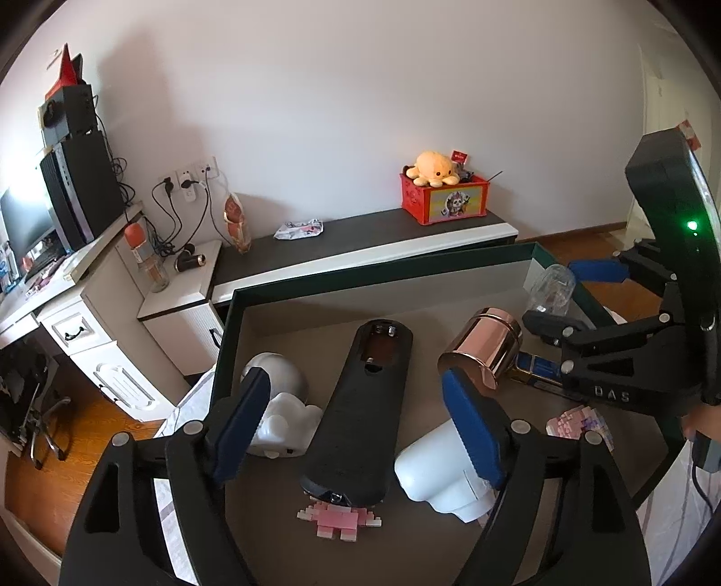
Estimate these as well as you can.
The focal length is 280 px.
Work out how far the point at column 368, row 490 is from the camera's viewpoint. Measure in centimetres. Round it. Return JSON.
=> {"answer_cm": 11}
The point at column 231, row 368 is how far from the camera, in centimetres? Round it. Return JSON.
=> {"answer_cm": 17}
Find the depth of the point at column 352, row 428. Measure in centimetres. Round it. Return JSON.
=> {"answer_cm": 14}
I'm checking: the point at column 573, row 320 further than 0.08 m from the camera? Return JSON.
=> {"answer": true}
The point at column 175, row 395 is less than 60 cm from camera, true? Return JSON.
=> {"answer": false}
